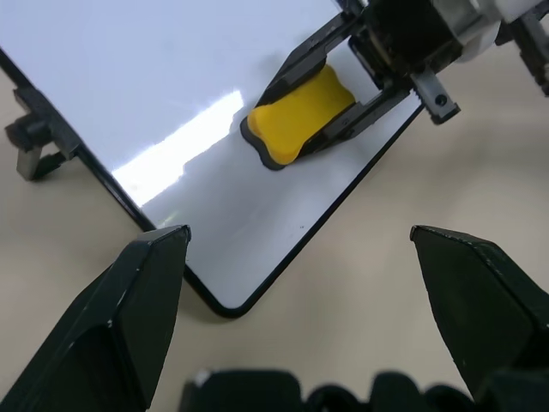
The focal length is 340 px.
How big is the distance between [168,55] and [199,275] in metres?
0.112

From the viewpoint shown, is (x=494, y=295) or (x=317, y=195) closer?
(x=494, y=295)

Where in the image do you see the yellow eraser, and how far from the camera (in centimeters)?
(301, 112), 17.7 centimeters

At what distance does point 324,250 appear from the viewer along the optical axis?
19.9cm

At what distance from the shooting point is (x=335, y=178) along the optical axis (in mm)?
213

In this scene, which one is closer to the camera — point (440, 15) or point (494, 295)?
point (494, 295)

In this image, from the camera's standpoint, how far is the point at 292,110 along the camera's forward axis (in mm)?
176

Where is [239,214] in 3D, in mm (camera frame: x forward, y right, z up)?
(177, -18, -3)

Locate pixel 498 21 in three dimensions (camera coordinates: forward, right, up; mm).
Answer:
(152, 102, 85)

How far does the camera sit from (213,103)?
181 millimetres

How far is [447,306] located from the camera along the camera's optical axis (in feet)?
0.276

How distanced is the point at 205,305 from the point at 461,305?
124mm

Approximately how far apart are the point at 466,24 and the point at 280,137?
0.317 feet

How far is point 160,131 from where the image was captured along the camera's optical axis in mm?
164

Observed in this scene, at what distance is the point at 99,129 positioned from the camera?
15.1cm

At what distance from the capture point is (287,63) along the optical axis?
17.2cm

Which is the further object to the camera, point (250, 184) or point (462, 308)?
point (250, 184)

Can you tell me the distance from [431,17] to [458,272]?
4.95 inches

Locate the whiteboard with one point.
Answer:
[129, 94]
